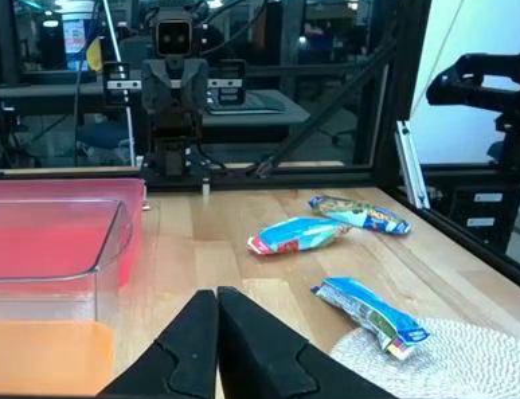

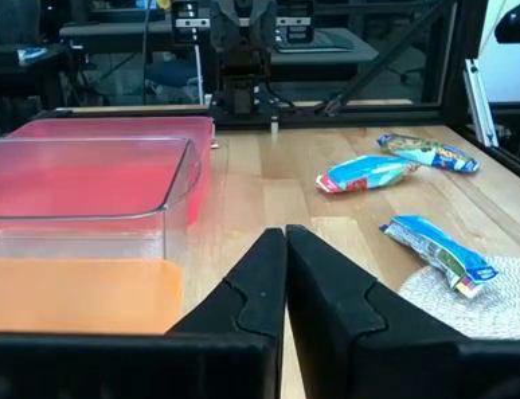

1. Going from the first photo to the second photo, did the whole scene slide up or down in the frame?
Up.
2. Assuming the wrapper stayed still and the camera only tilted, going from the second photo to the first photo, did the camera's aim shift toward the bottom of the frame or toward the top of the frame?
Toward the top of the frame.
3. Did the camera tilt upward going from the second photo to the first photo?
Yes.
